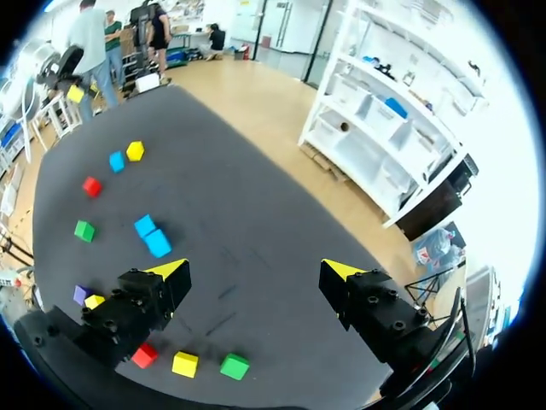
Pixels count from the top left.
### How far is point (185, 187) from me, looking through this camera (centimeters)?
33.7 cm

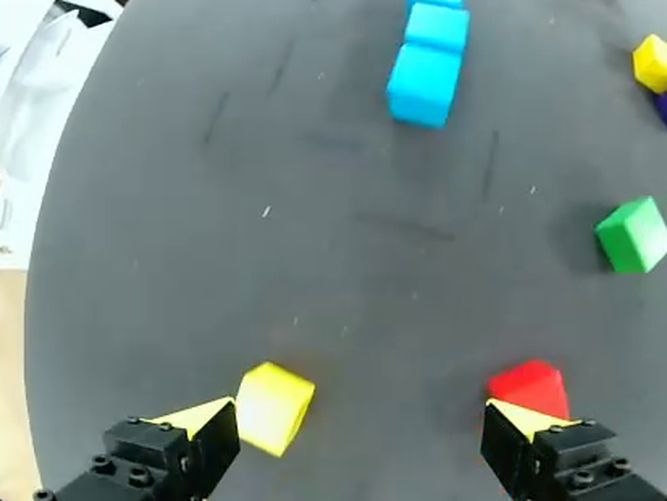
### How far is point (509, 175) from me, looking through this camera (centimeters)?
16.1 cm

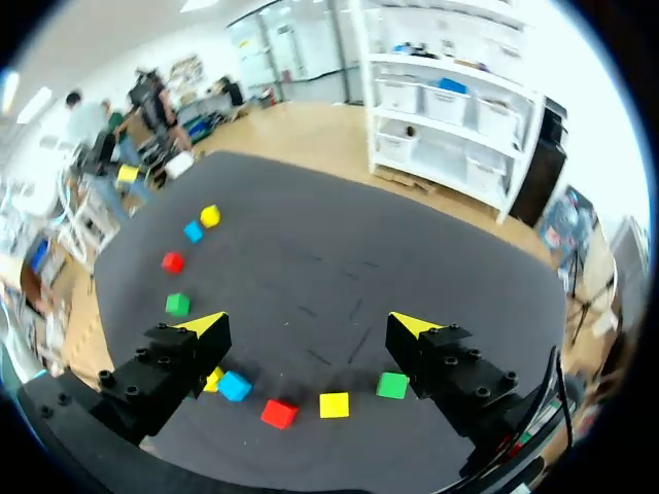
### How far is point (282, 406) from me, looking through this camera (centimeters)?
19.3 cm

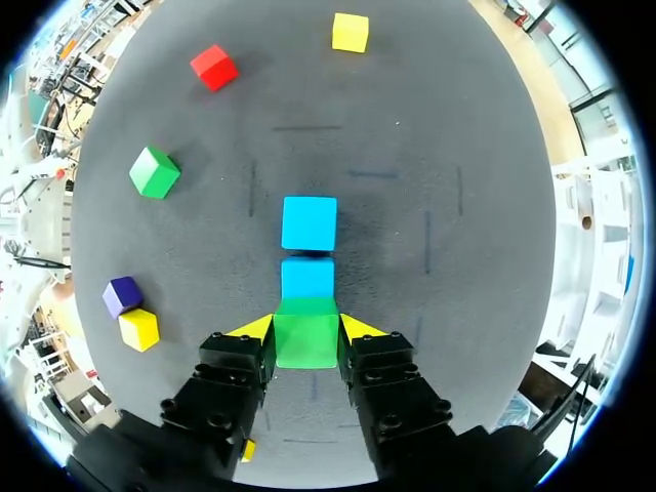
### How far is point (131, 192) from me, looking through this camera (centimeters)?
15.9 cm

